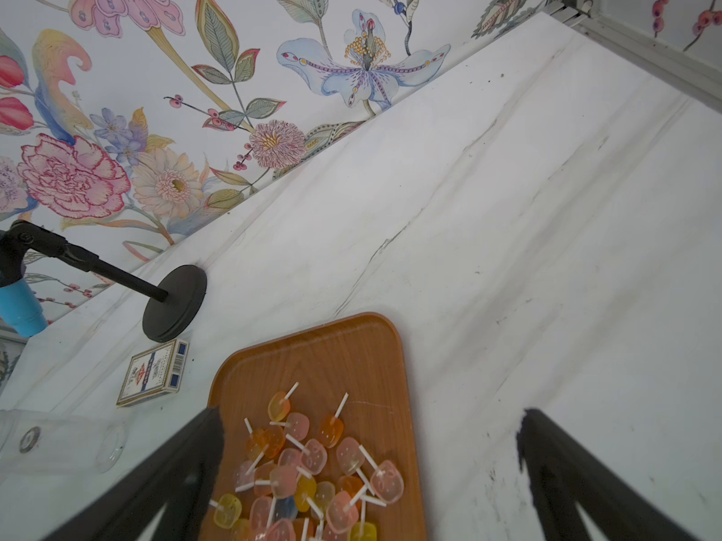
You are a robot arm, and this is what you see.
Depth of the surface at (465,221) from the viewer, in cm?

29.6 centimeters.

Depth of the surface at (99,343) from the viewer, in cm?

53.1 centimeters.

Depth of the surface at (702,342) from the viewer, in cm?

17.9 centimeters.

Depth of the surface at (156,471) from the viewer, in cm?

7.3 centimeters.

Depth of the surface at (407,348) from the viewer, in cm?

26.7 centimeters.

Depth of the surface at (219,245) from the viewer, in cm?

49.4 centimeters.

